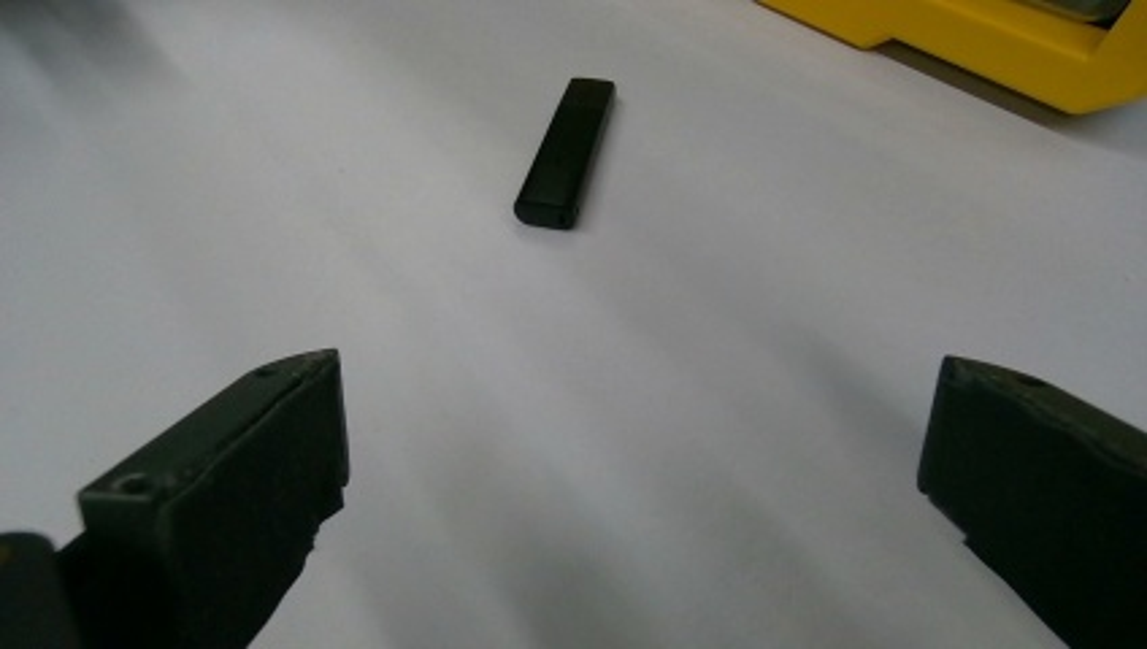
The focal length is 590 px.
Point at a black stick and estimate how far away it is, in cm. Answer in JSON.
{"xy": [566, 131], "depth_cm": 18.5}
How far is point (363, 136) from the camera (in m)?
0.204
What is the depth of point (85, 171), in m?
0.205
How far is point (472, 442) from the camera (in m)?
0.140
